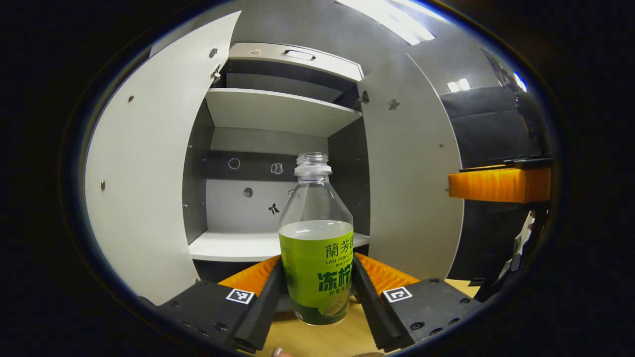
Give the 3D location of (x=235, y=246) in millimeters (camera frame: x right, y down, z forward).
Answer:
(-190, 174, 306)

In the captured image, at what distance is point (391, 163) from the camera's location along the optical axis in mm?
348

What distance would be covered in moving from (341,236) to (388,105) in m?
0.395

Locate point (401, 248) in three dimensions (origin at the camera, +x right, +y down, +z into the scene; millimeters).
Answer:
(194, 178, 297)

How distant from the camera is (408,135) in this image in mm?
298

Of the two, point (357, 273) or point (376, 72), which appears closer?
point (357, 273)

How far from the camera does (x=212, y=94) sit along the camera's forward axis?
317 mm

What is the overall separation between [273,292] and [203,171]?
1.628 feet

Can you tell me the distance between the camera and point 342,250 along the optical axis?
106mm

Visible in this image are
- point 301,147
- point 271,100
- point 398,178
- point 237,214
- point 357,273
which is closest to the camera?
point 357,273

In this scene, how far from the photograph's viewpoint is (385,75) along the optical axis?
0.328 metres

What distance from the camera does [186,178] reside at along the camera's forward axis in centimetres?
27.6

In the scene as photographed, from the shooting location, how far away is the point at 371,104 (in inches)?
15.77

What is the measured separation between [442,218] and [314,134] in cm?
58.4

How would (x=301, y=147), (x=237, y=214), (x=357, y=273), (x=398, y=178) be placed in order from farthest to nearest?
(x=301, y=147) > (x=237, y=214) > (x=398, y=178) > (x=357, y=273)

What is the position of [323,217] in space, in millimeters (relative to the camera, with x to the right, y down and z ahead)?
(4, 29, 109)

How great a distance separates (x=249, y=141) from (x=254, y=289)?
1.896ft

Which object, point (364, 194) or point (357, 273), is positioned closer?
point (357, 273)

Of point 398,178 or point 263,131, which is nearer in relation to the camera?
point 398,178

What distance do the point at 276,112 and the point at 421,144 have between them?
44.7 centimetres

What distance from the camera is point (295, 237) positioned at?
105 mm

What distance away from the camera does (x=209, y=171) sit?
1.546ft

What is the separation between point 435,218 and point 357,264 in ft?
0.745
